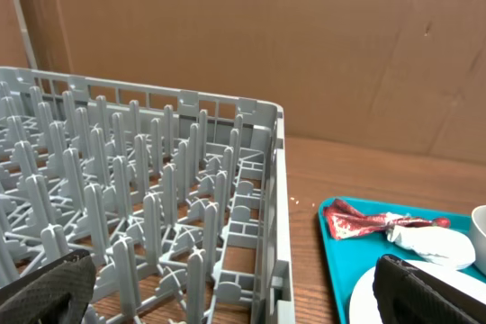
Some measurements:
Question: Along the camera's axes (x forward, y left, z up), how many centimetres is the red wrapper from the gripper's fingertips in x, in y, and in z? Make each value positive if it lies on that axis's positive side of the fingertips.
Answer: (26.1, -14.0, -4.1)

Question: State the position of the white tissue wad relative to the fingertips of the gripper as x, y, z values in centimetres, with the camera axes being x forward, y left, z up.
Answer: (22.1, -22.7, -5.7)

